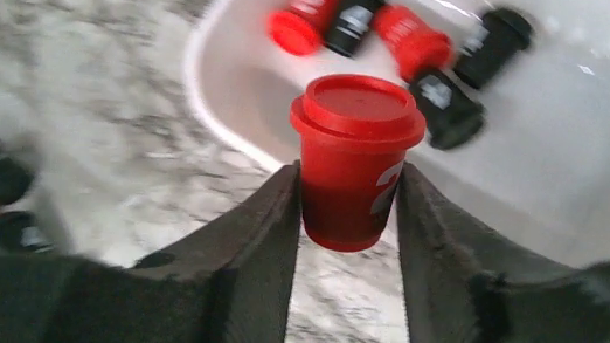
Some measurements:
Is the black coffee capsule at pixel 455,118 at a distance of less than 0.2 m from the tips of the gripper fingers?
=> yes
